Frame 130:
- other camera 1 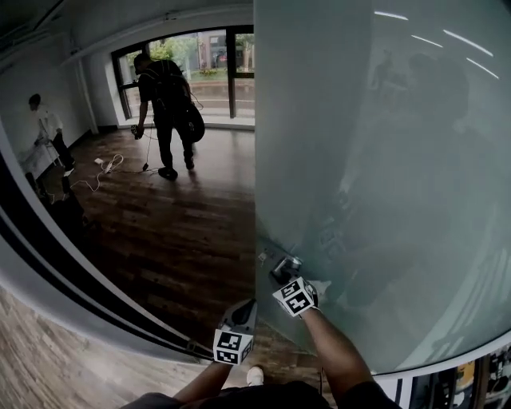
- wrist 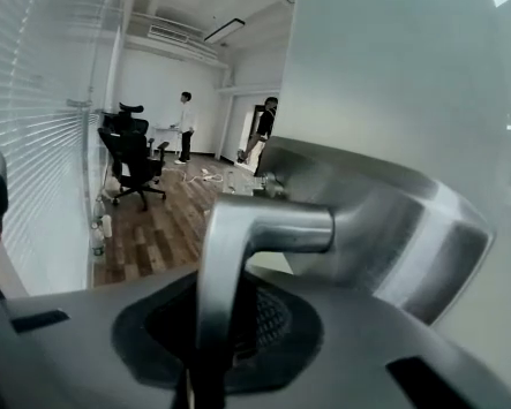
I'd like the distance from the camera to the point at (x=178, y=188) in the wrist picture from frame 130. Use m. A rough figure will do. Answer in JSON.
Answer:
{"estimate_m": 2.5}
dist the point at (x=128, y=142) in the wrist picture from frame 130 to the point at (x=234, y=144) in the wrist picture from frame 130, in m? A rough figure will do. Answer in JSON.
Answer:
{"estimate_m": 3.7}
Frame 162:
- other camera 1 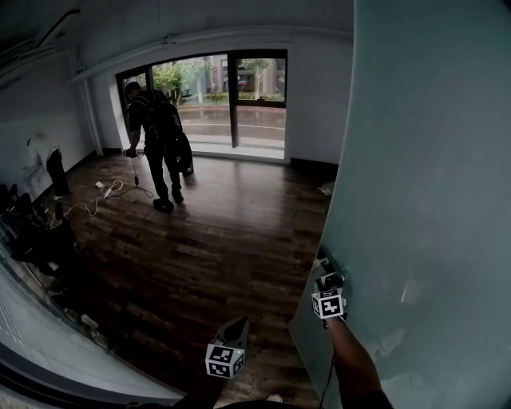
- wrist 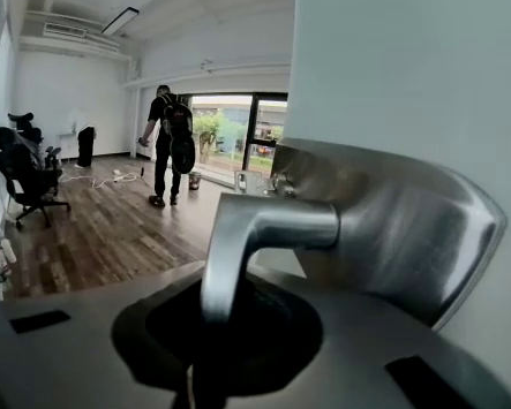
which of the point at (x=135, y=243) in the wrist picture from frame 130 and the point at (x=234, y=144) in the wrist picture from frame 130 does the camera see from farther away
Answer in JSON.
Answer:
{"estimate": "point at (x=234, y=144) in the wrist picture from frame 130"}
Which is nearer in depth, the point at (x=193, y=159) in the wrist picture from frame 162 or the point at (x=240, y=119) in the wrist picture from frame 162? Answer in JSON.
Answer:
{"estimate": "point at (x=193, y=159) in the wrist picture from frame 162"}
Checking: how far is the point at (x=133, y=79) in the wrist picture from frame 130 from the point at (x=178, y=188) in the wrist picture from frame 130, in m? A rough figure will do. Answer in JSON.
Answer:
{"estimate_m": 3.3}
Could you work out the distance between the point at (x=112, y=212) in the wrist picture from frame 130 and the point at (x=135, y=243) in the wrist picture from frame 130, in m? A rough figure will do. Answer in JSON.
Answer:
{"estimate_m": 0.6}
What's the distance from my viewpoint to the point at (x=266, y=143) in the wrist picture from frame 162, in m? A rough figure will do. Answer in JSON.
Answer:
{"estimate_m": 2.9}
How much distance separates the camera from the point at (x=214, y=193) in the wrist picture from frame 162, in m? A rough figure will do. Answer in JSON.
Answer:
{"estimate_m": 2.8}
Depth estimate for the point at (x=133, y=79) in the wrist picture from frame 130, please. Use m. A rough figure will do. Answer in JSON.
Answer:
{"estimate_m": 2.9}
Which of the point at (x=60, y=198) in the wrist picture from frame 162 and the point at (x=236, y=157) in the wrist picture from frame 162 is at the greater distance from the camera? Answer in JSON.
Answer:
{"estimate": "point at (x=236, y=157) in the wrist picture from frame 162"}
